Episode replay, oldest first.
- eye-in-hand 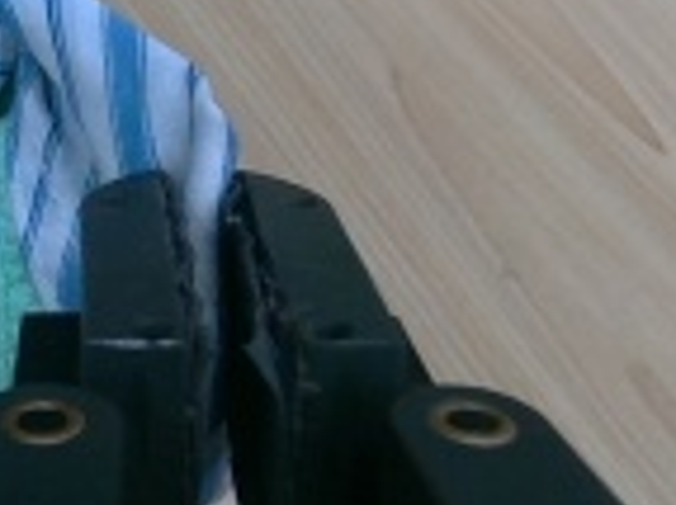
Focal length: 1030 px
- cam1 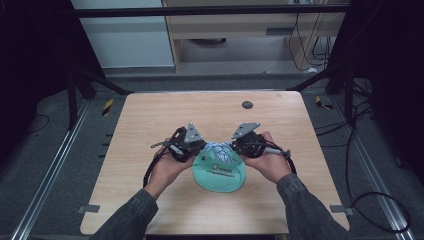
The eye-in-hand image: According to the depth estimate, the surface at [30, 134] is 9.6 cm from the camera.
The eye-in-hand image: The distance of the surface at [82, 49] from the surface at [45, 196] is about 1.5 cm.
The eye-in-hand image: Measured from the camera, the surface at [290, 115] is 25.0 cm away.
